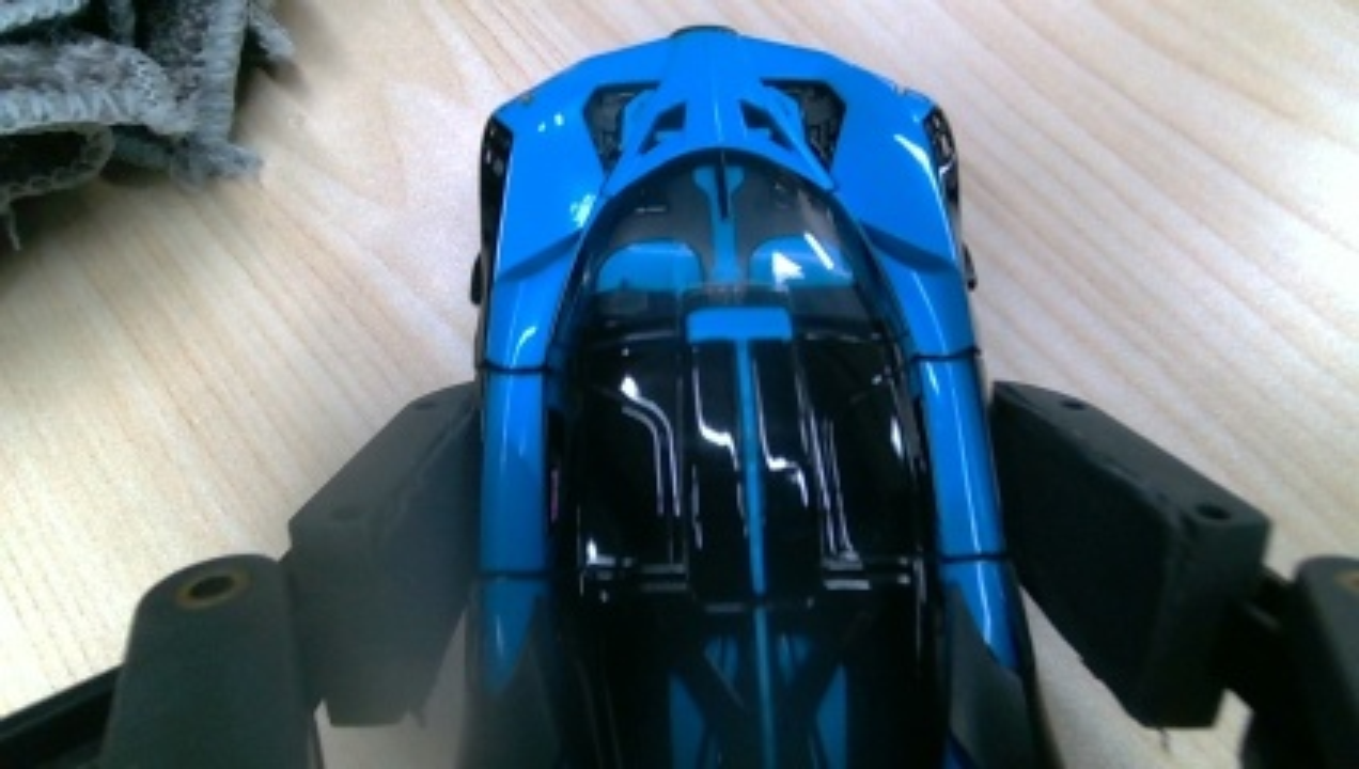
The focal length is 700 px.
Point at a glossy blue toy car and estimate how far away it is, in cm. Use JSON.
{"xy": [748, 610], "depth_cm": 5.9}
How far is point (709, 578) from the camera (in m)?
0.060
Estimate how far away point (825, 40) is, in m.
0.133
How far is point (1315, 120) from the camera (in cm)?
12.6
